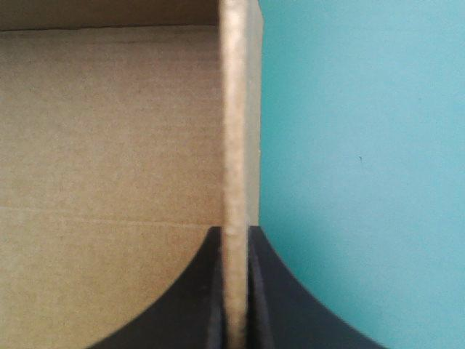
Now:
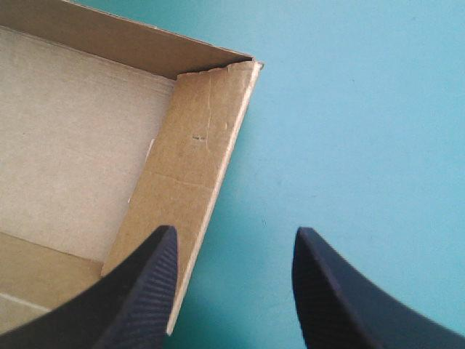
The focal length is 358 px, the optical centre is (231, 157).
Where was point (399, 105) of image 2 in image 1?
[411, 178]
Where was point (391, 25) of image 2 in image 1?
[402, 105]
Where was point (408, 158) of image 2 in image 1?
[421, 230]
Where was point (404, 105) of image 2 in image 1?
[416, 178]
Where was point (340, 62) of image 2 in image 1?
[352, 140]
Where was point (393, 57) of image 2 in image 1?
[404, 134]
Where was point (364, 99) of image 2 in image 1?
[375, 172]
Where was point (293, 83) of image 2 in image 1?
[308, 159]
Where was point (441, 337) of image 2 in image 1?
on the gripper
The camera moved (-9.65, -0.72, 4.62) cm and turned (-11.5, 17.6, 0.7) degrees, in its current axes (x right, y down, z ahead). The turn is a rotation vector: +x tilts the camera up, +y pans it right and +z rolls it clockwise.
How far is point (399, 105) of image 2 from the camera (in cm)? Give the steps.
In image 1: (411, 178)
Lens distortion: small
With the camera's turn undone = (411, 178) rotated by (11.5, -17.6, -0.7) degrees = (289, 105)
Parallax in x = 289 − 399 = -110 px
Pixels from centre = 289 − 231 = 58 px
Depth = (focal length × move right − pixels from centre × move ahead) ÷ parallax = (358 × (-9.65) − 58 × 4.62) ÷ (-110) = (-3454.7 − 267.96) ÷ (-110) = -3722.66 ÷ (-110) = 33.8 cm
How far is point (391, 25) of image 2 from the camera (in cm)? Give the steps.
In image 1: (402, 105)
Lens distortion: small
With the camera's turn undone = (402, 105) rotated by (11.5, -17.6, -0.7) degrees = (284, 35)
Parallax in x = 284 − 391 = -107 px
Pixels from centre = 284 − 231 = 53 px
Depth = (focal length × move right − pixels from centre × move ahead) ÷ parallax = (358 × (-9.65) − 53 × 4.62) ÷ (-107) = (-3454.7 − 244.86) ÷ (-107) = -3699.56 ÷ (-107) = 34.6 cm
